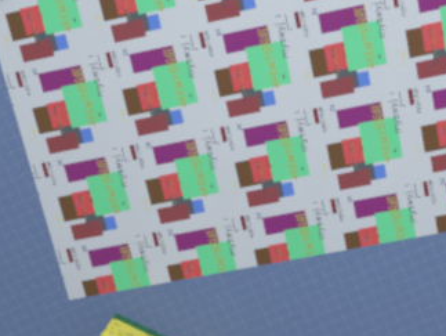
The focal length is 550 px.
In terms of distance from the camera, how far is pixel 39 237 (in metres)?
0.396

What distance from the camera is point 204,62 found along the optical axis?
0.355m

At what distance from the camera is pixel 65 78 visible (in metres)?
0.369

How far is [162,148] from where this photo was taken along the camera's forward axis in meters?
0.371

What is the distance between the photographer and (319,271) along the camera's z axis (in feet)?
1.232

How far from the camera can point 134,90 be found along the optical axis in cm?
36.5

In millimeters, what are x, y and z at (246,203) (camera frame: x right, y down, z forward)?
(16, 24, 371)

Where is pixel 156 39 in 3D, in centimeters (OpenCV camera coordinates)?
(-4.2, -8.2, 35.6)

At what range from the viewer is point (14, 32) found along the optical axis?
14.43 inches

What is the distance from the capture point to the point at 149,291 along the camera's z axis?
39.4cm

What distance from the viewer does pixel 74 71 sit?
367 millimetres
